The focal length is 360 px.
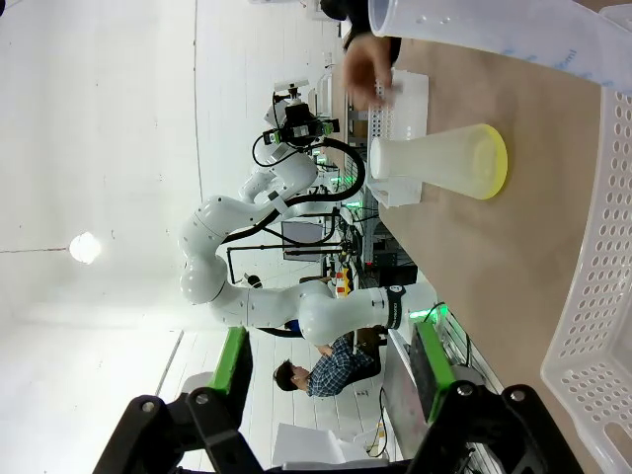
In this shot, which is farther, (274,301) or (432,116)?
(274,301)

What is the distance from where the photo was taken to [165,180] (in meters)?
4.07

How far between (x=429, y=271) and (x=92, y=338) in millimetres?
3669

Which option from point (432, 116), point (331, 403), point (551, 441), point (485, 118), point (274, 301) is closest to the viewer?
point (551, 441)

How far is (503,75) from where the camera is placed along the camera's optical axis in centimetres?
39.1

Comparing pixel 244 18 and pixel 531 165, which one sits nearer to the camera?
pixel 531 165

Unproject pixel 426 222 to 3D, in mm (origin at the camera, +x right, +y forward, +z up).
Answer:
(223, 712, 40)

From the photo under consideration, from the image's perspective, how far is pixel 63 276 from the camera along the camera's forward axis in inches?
157.37

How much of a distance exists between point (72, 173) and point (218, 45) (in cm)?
238.6

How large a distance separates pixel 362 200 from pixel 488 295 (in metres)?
1.51

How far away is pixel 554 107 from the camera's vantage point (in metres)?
0.31

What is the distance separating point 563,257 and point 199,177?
14.068 ft

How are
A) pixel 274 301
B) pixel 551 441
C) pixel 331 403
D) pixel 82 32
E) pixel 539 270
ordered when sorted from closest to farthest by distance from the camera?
pixel 551 441
pixel 539 270
pixel 274 301
pixel 331 403
pixel 82 32

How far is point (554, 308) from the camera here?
325mm

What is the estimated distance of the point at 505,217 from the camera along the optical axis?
0.43 meters

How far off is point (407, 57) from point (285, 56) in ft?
11.98

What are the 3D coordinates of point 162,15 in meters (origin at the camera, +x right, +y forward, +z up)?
(-1.840, 3.337, 2.680)

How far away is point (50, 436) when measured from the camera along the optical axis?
1.88m

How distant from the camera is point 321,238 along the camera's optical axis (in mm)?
2465

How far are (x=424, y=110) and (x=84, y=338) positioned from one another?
3.83 m

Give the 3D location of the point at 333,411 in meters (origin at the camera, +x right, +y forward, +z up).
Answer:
(0.124, 2.701, -1.387)

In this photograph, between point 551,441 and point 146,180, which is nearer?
point 551,441

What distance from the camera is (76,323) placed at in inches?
128.60
